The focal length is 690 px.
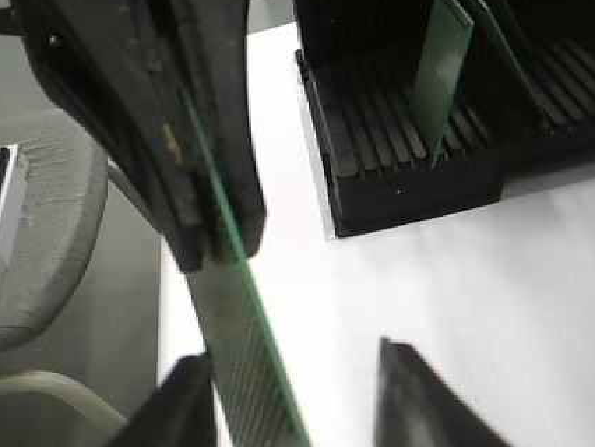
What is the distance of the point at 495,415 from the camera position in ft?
0.994

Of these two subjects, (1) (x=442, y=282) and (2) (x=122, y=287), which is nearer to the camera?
(1) (x=442, y=282)

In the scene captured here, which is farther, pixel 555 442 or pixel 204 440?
pixel 555 442

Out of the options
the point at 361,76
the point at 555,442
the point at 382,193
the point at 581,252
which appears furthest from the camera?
the point at 361,76

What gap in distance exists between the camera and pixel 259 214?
0.129 meters

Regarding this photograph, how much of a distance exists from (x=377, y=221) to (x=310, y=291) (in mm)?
57

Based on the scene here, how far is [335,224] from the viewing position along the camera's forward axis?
1.308 ft

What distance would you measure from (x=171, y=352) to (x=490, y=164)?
199 mm

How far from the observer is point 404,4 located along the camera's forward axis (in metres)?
0.473

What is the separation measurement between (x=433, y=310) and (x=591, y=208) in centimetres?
10.5

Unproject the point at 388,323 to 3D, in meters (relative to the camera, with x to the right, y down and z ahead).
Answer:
(0.046, 0.050, 0.347)

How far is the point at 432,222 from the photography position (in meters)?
0.388

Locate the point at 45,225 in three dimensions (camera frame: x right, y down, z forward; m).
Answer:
(-0.354, 0.003, 0.962)

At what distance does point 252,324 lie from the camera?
0.117 metres

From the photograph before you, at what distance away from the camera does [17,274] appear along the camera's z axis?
0.904 metres

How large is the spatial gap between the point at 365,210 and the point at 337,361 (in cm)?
9.0

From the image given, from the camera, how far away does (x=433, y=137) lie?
0.368 meters

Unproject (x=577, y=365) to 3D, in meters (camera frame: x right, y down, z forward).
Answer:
(0.124, 0.063, 0.312)

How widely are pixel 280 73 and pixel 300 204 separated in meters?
0.150

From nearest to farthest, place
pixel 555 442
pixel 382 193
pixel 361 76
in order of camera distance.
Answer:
1. pixel 555 442
2. pixel 382 193
3. pixel 361 76

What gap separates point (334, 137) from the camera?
0.408m

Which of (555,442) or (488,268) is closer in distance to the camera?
(555,442)
